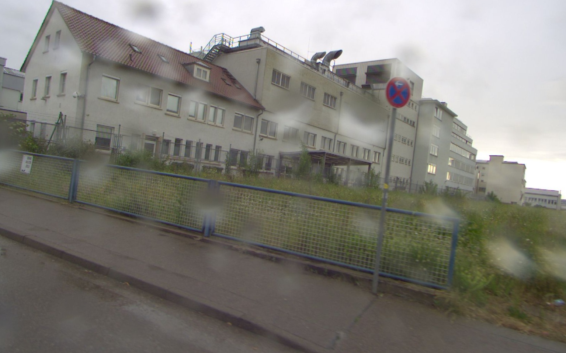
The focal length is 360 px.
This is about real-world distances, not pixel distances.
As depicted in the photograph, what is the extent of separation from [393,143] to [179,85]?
40834 millimetres

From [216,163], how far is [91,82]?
38.0 feet

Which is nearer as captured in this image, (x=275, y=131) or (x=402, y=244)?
(x=402, y=244)

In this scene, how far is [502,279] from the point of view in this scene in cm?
630

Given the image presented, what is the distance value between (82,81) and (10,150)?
10.7 metres

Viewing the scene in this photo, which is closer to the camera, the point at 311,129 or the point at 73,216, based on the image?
the point at 73,216

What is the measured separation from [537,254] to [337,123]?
38.4 metres

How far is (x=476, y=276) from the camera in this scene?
565cm

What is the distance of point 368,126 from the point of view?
5149 centimetres

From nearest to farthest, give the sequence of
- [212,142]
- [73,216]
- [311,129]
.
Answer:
[73,216]
[212,142]
[311,129]

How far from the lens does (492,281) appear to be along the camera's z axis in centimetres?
595

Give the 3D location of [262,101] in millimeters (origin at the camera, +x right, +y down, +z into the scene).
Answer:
(-1914, -6810, 33964)

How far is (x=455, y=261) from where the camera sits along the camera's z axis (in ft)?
17.3

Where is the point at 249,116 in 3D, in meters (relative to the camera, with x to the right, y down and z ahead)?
(-3.08, -5.26, 32.96)

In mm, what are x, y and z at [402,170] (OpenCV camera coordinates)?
(20111, -899, 62605)

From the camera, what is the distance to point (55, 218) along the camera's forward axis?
7.09m

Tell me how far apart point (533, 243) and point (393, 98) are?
6.93m

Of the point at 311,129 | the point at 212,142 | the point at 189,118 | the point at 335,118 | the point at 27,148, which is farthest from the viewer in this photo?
the point at 335,118

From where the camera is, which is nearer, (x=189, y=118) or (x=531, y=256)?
(x=531, y=256)

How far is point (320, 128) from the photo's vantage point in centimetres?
4197

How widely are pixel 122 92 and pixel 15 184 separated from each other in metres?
14.9

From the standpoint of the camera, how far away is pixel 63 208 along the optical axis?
27.1 feet

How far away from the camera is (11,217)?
6714 millimetres
